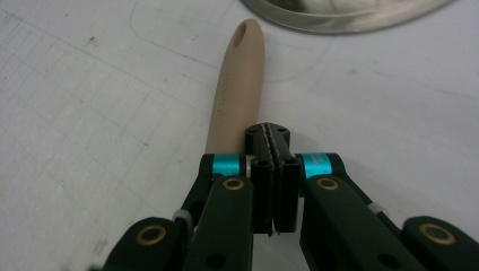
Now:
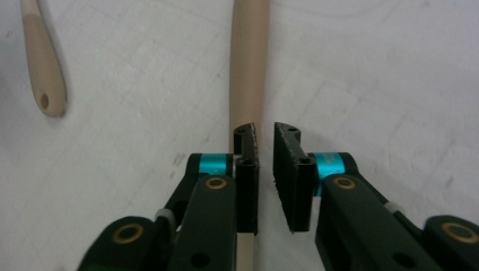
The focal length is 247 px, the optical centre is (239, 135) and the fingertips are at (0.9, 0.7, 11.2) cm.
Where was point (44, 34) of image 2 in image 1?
out of view
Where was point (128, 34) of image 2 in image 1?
[54, 92]
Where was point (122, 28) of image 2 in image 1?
[49, 85]
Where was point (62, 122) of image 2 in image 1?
out of view
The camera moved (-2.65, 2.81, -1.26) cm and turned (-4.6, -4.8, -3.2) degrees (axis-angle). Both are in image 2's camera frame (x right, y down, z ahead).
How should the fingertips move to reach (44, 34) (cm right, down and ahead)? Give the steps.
Same point in image 1: out of view, so can't triangulate
Depth by eye ≈ 22.0 cm
Right of the camera ≈ -17.6 cm
Down from the camera ≈ -9.1 cm
From the fingertips = (right, down, depth) - fingertips = (-17.6, -9.1, 22.0) - (0.9, 0.7, 11.2) = (-18.5, -9.8, 10.8) cm
Is that point where the fingertips would close? no
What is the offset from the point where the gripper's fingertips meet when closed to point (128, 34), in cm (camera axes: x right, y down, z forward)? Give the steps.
Same point in image 1: (54, 92)
Lens distortion: small
With the camera's turn undone = (54, 92) rotated by (4.6, 4.8, 3.2) degrees = (85, 65)
Shift in x = 85 - 128 = -43 px
Pixels from centre = 85 - 239 = -154 px
Depth = (focal length · move right - pixels from centre · move ahead) / shift = (247 · (-2.65) - (-154) · (-1.26)) / (-43) = (-654.55 - 194.04) / (-43) = -848.59 / (-43) = 19.7 cm
Right of the camera ≈ -9.0 cm
Down from the camera ≈ -8.1 cm
From the fingertips = (right, down, depth) - fingertips = (-9.0, -8.1, 19.7) - (0.9, 0.7, 11.2) = (-9.9, -8.8, 8.5) cm
Is that point where the fingertips would close? no
